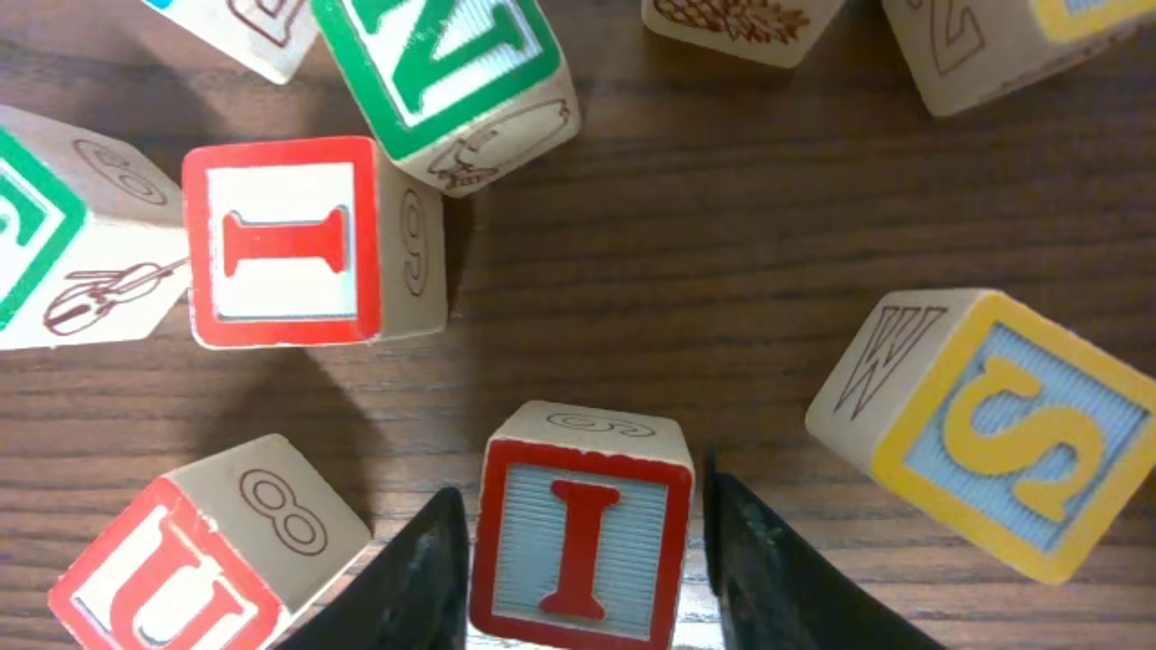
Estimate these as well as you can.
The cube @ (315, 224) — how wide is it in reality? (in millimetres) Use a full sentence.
The breadth of the cube @ (315, 224) is about 40 mm.
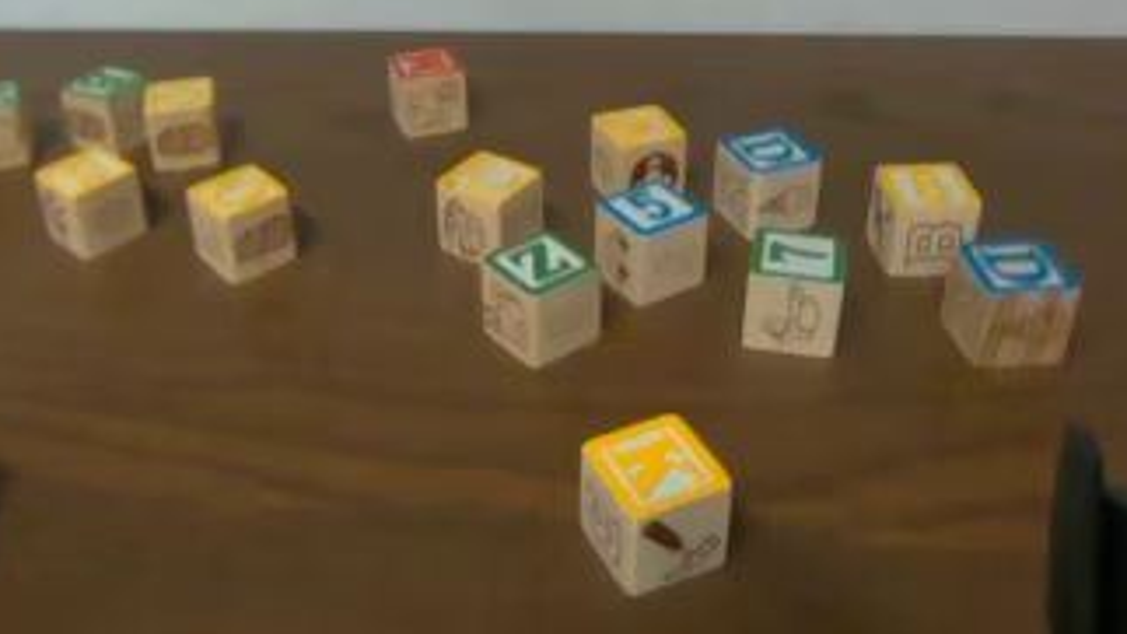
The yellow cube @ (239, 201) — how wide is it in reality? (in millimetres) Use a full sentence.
The breadth of the yellow cube @ (239, 201) is about 37 mm.
